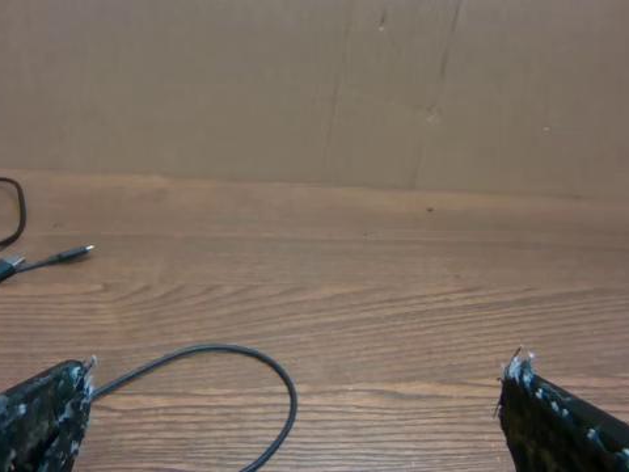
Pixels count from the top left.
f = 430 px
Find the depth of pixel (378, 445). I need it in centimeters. 27.6
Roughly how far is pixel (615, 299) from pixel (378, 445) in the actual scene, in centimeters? 35.1
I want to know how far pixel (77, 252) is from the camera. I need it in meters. 0.397
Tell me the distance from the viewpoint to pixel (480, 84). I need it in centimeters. 61.5
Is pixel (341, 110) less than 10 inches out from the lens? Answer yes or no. No
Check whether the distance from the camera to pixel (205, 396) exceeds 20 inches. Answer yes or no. No
